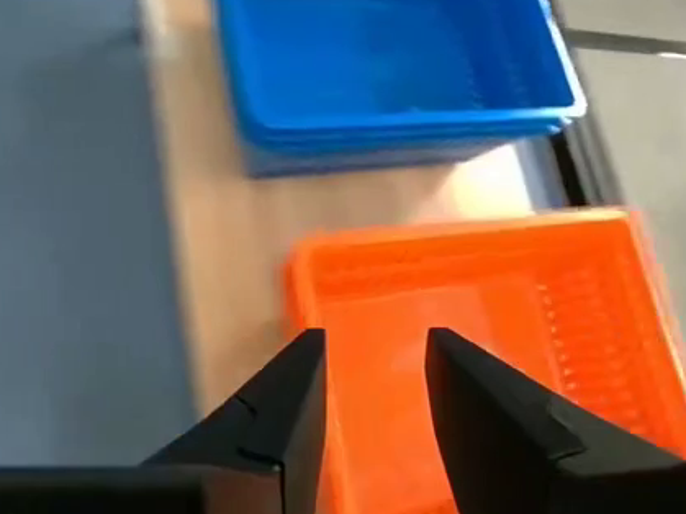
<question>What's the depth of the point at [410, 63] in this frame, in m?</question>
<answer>0.285 m.</answer>
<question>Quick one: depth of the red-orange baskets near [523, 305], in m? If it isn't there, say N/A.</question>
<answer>0.263 m.</answer>
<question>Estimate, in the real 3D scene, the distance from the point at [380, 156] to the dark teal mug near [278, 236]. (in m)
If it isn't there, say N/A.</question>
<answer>N/A</answer>
